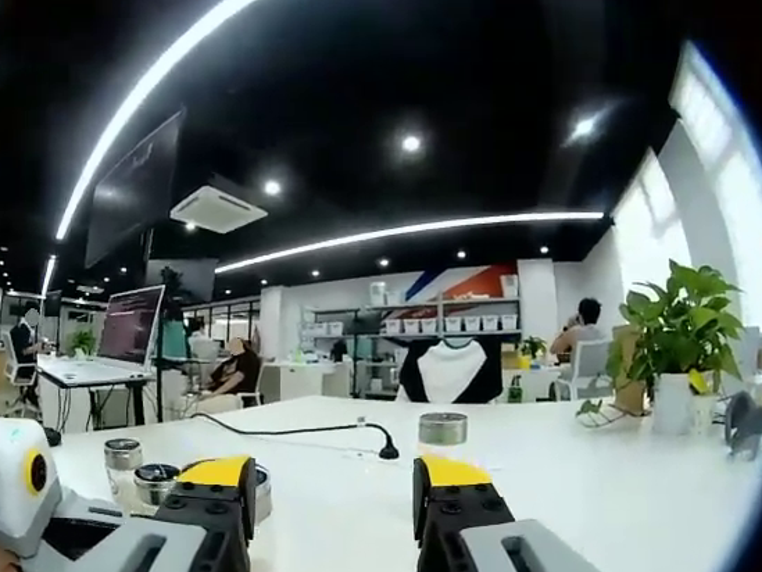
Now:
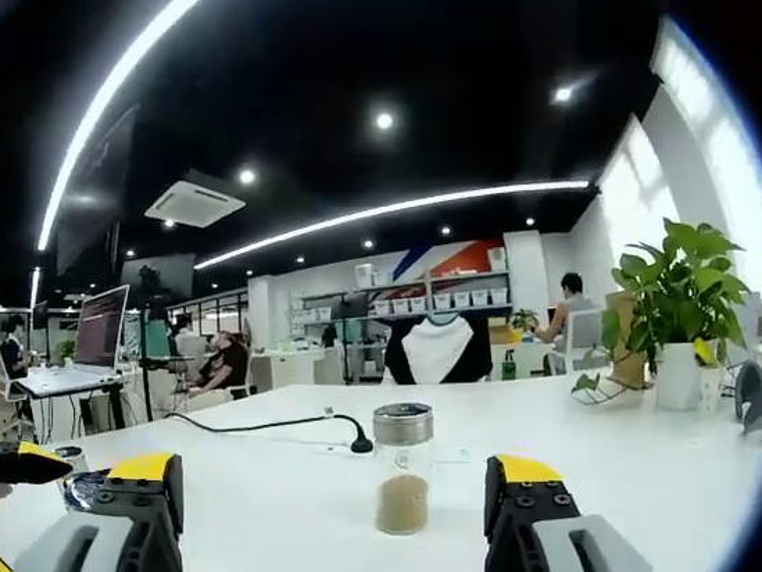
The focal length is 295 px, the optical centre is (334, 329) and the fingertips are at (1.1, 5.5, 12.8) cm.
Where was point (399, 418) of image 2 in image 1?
[441, 423]
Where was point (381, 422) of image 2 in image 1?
[427, 426]
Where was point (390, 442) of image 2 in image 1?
[433, 442]
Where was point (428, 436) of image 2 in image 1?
[462, 440]
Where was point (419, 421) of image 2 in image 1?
[456, 426]
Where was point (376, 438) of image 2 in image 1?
[419, 441]
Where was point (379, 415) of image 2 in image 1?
[425, 420]
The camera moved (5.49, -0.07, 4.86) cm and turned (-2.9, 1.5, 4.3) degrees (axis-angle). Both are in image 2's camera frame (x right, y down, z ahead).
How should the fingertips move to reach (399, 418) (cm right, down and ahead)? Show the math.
In image 1: (441, 423)
Lens distortion: too large to triangulate
Depth by eye ≈ 22.9 cm
Right of the camera ≈ 5.3 cm
Down from the camera ≈ 7.3 cm
From the fingertips = (right, down, depth) - fingertips = (5.3, 7.3, 22.9) - (1.1, 5.5, 12.8) = (4.2, 1.8, 10.1) cm
Between the fingers? no
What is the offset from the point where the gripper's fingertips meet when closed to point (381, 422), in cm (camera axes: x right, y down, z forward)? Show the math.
In image 1: (427, 426)
Lens distortion: too large to triangulate
Depth by eye ≈ 23.6 cm
Right of the camera ≈ 3.9 cm
Down from the camera ≈ 7.8 cm
From the fingertips = (right, down, depth) - fingertips = (3.9, 7.8, 23.6) - (1.1, 5.5, 12.8) = (2.8, 2.3, 10.8) cm
Between the fingers? no
